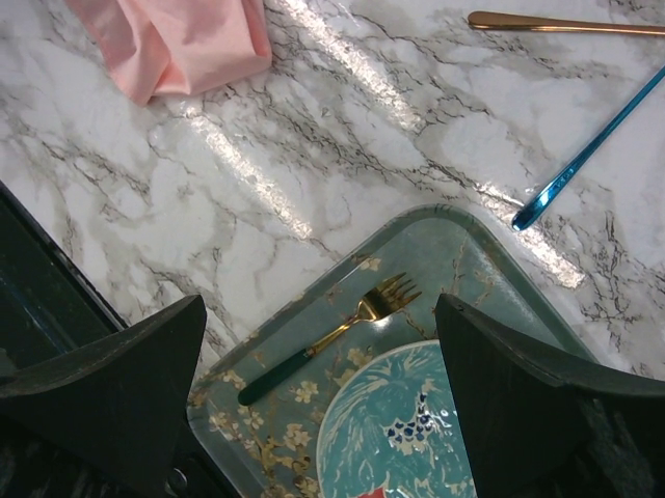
<question>Would a 9 centimetres advance of the TCP along its approach vector fall short of the spoon handle at [481, 20]?</question>
<answer>yes</answer>
<question>Would a 4 centimetres advance of the TCP along its approach vector fall short of the utensil at [387, 298]?</question>
<answer>yes</answer>
<question>gripper has to go right for the utensil at [387, 298]?</question>
<answer>yes</answer>
<question>Where is the spoon handle at [481, 20] left-right relative to the gripper fingers, and how far? (in centimeters) Just the number. Count right as positive.</question>
<answer>10.8</answer>
